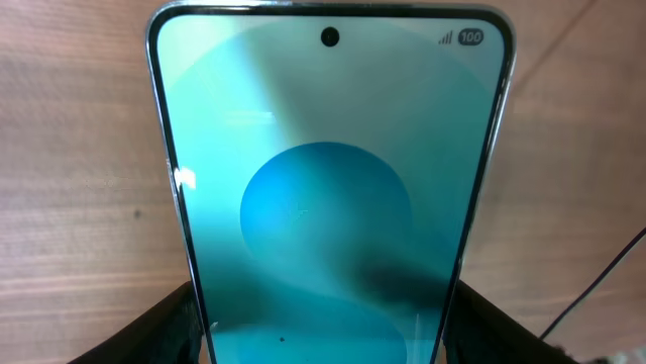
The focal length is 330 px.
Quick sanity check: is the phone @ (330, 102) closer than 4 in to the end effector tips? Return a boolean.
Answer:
true
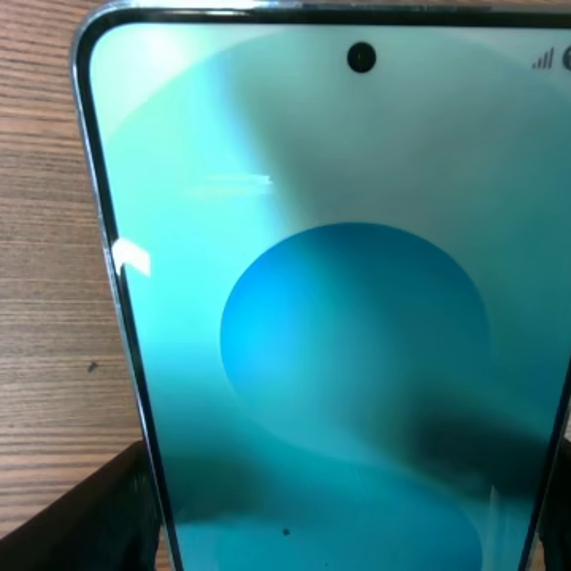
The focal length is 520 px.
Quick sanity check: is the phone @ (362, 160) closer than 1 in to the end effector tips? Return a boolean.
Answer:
false
